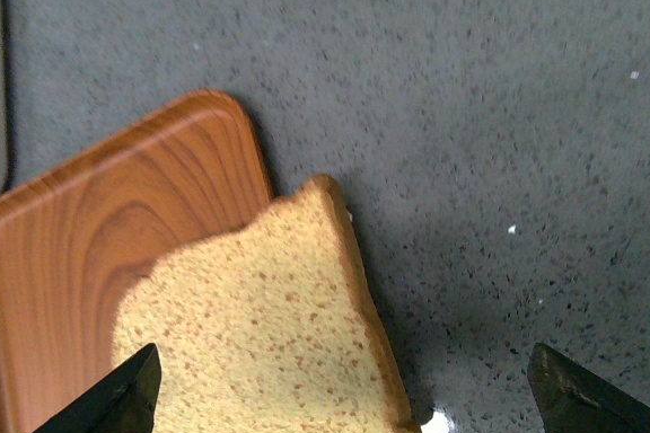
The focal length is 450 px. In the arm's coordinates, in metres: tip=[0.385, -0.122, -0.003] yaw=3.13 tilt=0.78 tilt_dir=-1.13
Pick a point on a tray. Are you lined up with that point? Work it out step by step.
Tray: pixel (62, 272)
Spot straight below the gripper: (398, 345)
Error right in the picture ~ -0.203 m
Error up in the picture ~ 0.037 m
Picture right, in the arm's axes = (cos(yaw), sin(yaw)) = (cos(3.13), sin(3.13)) = (-1.000, 0.012)
Picture up, in the arm's axes = (-sin(yaw), cos(yaw)) = (-0.012, -1.000)
Move = error right * picture right + error up * picture up = -0.203 * (-1.000, 0.012) + 0.037 * (-0.012, -1.000) = (0.203, -0.039) m
New position = tip + move = (0.385, -0.122) + (0.203, -0.039) = (0.588, -0.161) m
Distance to move = sqrt(0.203**2 + (-0.039)**2) = 0.207 m
Lined up (within 0.02 m)? 0.207 >= 0.02, so no
